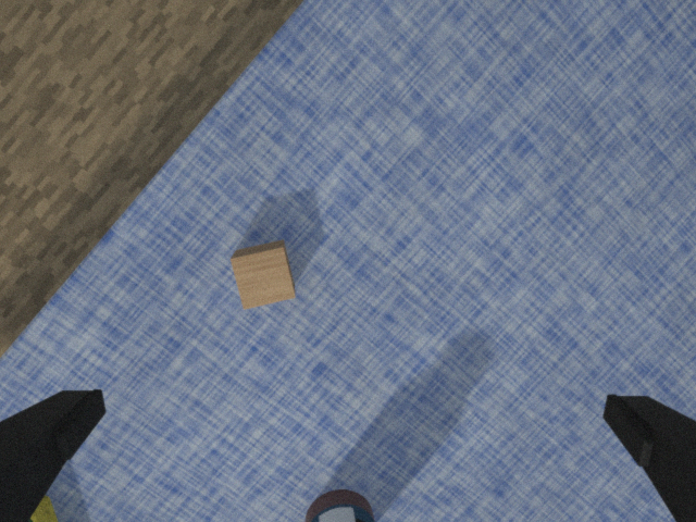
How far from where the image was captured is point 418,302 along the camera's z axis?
1.050 ft

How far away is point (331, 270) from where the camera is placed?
0.309m

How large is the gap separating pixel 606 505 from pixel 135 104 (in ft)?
3.079

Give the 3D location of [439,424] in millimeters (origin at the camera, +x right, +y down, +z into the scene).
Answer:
(63, 111, 338)

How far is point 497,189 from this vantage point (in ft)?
1.024

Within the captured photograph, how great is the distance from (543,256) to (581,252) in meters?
0.026

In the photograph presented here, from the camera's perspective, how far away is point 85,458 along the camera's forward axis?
1.027 feet

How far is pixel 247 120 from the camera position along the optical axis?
28.7cm

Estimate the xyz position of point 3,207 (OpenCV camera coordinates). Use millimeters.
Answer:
(-645, -101, 934)

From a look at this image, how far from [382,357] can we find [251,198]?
0.131 metres

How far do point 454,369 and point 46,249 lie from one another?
0.907 metres

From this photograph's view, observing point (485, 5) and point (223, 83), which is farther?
point (223, 83)

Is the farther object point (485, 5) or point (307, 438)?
point (307, 438)

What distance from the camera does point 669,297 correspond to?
1.119 ft

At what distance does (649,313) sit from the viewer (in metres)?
0.342

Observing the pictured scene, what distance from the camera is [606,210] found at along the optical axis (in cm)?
32.3

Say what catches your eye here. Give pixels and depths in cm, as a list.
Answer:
- cube (263, 274): 27.5 cm
